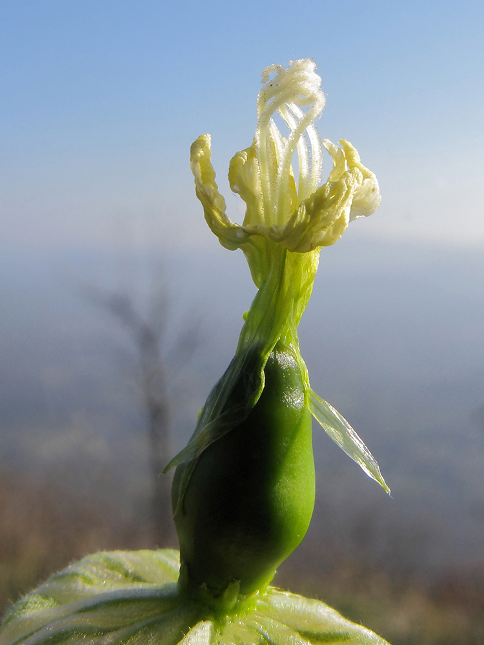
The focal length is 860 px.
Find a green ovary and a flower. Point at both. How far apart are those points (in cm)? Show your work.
Green ovary: pixel (252, 489), depth ≈ 4.5 cm
Flower: pixel (276, 175), depth ≈ 4.7 cm
Offset in the image plane ≈ 1.7 cm
Depth offset = 4.7 - 4.5 = 0.2 cm
Distance = sqrt(offset in the image plane^2 + depth offset^2) = sqrt(1.7^2 + 0.2^2) = 1.7 cm
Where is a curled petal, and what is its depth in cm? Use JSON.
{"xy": [213, 196], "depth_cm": 4.6}
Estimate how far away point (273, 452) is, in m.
0.04
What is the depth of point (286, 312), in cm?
4.6
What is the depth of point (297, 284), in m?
0.05
